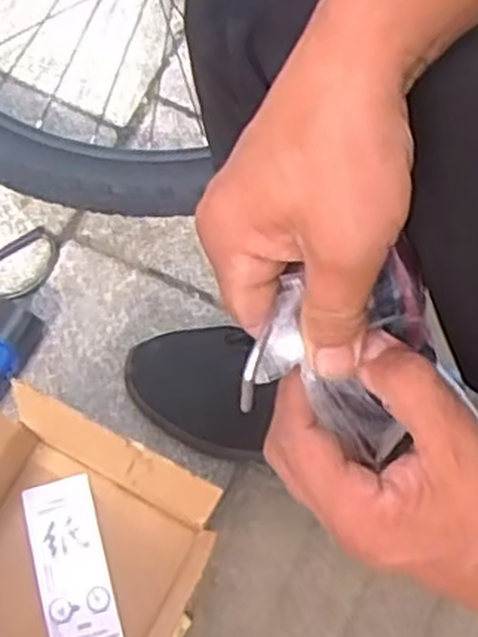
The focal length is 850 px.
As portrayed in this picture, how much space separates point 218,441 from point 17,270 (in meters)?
0.26

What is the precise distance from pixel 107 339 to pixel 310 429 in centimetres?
44.3

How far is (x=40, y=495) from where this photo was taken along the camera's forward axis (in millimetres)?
753

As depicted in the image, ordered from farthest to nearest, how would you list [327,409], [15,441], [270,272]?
[15,441]
[327,409]
[270,272]

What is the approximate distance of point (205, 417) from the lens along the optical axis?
75.1 centimetres

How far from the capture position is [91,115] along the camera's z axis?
864mm

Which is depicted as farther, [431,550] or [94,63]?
[94,63]

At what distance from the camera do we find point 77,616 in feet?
2.40

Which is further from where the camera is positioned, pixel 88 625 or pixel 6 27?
pixel 6 27

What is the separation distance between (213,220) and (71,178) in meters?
0.43

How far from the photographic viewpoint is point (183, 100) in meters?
0.88

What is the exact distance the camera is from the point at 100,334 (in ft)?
2.64

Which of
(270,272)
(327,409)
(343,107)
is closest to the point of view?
(343,107)

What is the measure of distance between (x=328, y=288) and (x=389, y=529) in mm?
114

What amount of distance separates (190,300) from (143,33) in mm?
288

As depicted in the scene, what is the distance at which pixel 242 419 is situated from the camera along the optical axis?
75.0 cm

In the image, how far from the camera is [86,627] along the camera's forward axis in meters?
0.73

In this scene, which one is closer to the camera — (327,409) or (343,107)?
(343,107)

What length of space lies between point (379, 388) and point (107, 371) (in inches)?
18.05

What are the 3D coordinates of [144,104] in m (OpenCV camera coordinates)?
(-0.099, -0.224, 0.871)

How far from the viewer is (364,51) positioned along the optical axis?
12.30 inches

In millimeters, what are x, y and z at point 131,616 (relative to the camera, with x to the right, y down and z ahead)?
(-94, 258, 745)

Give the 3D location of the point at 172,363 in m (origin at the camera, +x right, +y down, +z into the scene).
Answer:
(-0.060, 0.039, 0.760)
